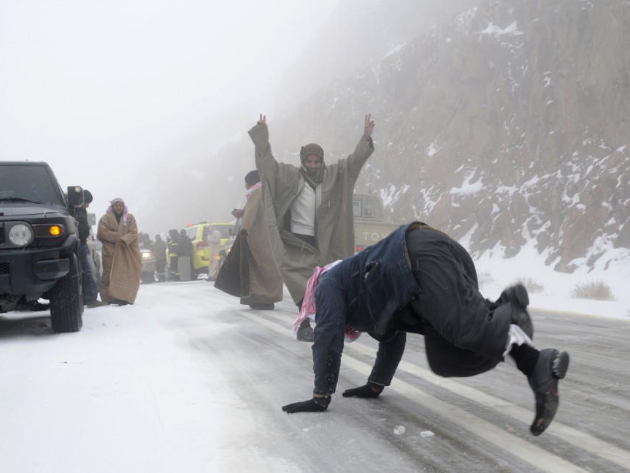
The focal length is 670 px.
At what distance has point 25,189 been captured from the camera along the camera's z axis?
24.9ft

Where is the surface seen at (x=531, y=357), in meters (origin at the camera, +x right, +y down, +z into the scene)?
(0.95, 0.53, 2.92)

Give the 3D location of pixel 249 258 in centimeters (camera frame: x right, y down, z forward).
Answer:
(-95, 32, 968)

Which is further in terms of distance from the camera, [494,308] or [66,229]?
[66,229]

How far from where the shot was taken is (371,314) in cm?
343

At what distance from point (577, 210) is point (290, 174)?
19.7m

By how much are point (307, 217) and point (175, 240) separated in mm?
13968

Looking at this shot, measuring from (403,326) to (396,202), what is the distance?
1197 inches

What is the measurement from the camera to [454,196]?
97.9 feet

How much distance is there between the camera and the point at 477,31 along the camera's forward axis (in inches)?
1303

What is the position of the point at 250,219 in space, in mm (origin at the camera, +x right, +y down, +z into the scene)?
(-946, -244, 9754)

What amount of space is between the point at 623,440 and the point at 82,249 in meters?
8.53

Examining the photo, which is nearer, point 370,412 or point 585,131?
point 370,412

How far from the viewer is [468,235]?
2827cm

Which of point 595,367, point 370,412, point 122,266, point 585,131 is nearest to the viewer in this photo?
point 370,412

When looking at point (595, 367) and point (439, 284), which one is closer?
point (439, 284)

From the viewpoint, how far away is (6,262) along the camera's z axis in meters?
6.26

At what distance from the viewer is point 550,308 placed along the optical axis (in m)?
9.82

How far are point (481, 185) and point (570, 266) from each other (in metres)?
7.76

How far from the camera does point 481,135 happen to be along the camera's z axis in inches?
1205

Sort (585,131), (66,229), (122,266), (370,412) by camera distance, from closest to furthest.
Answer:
1. (370,412)
2. (66,229)
3. (122,266)
4. (585,131)

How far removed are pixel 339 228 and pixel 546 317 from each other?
2966 millimetres

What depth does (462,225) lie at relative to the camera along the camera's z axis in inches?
1129
